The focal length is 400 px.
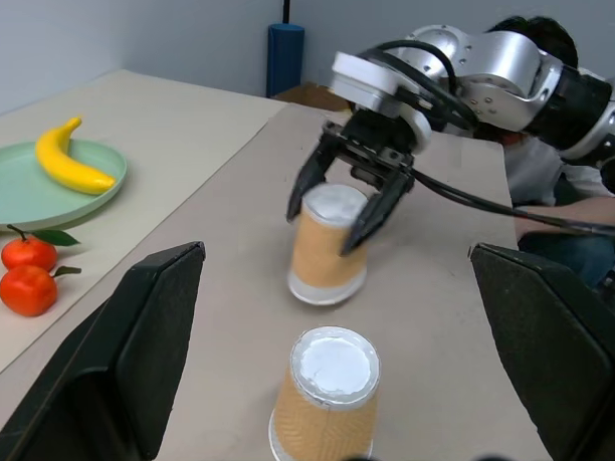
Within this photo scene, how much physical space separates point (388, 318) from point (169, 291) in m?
0.298

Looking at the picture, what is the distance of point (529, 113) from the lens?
315 mm

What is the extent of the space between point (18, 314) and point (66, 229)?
117 millimetres

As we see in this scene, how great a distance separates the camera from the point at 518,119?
32.2 centimetres

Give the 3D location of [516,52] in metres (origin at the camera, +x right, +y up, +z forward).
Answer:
(0.157, 0.135, 0.297)

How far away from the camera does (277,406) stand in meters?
0.241

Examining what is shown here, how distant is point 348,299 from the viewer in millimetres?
366

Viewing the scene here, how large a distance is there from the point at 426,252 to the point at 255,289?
0.189 m

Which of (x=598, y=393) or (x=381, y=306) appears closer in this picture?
(x=598, y=393)

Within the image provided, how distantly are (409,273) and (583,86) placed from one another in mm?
214

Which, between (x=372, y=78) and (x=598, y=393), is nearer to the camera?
(x=598, y=393)

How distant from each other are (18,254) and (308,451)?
0.993ft

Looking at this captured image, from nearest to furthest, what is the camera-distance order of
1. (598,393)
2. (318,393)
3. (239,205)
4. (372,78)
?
(598,393), (318,393), (372,78), (239,205)

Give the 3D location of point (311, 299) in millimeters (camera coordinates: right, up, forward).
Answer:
(3, -60, 341)

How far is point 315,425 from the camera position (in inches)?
8.40

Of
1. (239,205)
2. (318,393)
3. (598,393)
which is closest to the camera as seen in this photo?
(598,393)

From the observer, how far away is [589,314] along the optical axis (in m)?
0.066

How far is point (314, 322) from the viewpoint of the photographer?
1.120 feet

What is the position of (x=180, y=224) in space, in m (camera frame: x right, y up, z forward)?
(-0.142, 0.007, 0.441)

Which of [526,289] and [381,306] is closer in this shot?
[526,289]

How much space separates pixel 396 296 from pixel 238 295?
0.483ft

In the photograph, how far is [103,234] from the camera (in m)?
0.416

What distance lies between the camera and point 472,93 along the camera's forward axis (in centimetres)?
31.7
